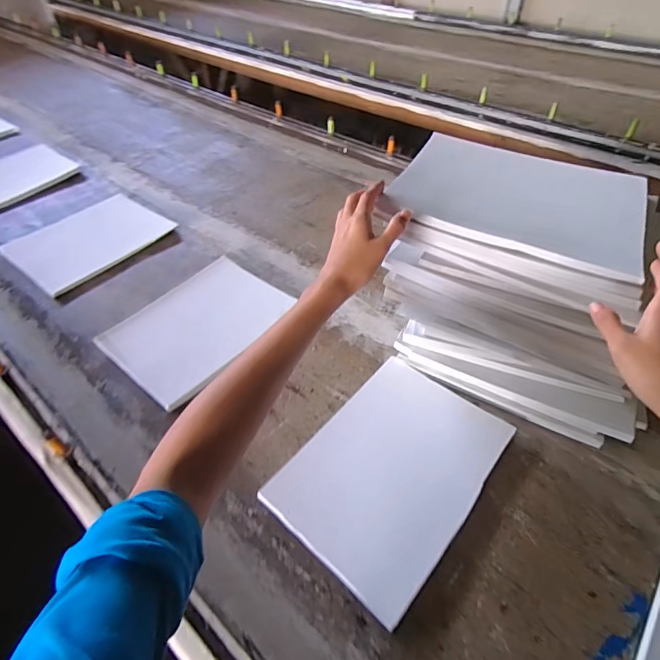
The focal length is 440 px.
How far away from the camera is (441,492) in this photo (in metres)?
0.537

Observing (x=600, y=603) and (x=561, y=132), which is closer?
(x=600, y=603)

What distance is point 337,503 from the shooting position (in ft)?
1.759

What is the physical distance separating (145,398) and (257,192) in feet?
1.868

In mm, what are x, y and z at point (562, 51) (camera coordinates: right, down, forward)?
(829, -998, 1558)

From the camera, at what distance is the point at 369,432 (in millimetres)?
589

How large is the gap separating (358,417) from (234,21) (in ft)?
6.090

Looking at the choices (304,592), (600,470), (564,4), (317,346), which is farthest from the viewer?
(564,4)

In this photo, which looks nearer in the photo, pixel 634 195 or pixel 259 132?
pixel 634 195

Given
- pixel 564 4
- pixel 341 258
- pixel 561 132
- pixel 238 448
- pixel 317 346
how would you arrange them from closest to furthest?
pixel 238 448 → pixel 341 258 → pixel 317 346 → pixel 561 132 → pixel 564 4

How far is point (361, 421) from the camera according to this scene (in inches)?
23.50

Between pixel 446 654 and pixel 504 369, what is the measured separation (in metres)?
0.317

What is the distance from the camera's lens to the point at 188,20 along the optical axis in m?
1.797

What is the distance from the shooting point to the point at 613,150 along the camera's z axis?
1.077m

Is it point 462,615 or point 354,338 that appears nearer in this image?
point 462,615

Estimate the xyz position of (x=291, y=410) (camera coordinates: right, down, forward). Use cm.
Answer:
(-5.5, 11.1, 62.4)

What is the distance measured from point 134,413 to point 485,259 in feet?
1.652

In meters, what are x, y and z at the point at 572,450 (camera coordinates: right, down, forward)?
(0.307, 0.151, 0.575)

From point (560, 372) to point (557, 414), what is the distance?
0.063 meters

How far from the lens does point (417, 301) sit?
548mm

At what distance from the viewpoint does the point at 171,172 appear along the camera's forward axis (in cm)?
109.3

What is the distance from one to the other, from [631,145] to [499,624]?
3.575 feet

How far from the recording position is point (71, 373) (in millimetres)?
673
